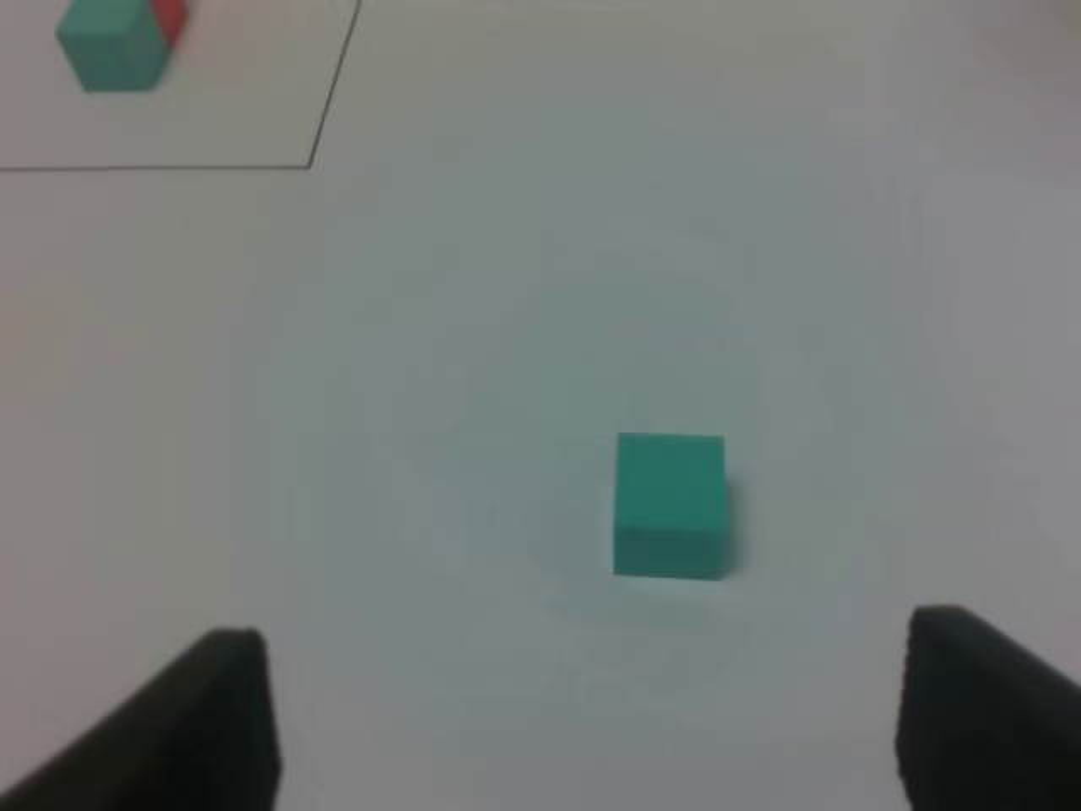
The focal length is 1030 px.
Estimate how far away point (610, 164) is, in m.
0.533
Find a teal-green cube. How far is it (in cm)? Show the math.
Pixel: (669, 477)
Endpoints: (671, 435), (671, 576)
Apparent span = 576 - 435 = 141 px
Actual span: about 5.3 cm
Distance = focal length * actual span / apparent span = 1030 * 5.3 / 141 = 38.7 cm
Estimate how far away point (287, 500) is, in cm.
41.8
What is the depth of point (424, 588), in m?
0.392
